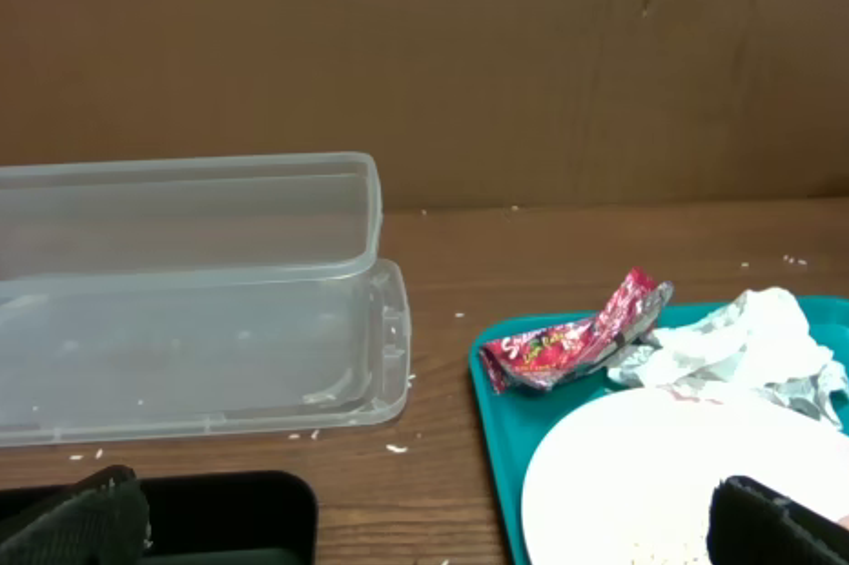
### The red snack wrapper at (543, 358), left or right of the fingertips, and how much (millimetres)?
right 70

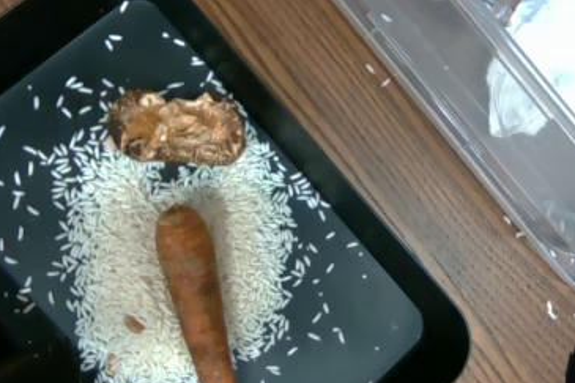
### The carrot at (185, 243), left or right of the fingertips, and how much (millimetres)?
left 65

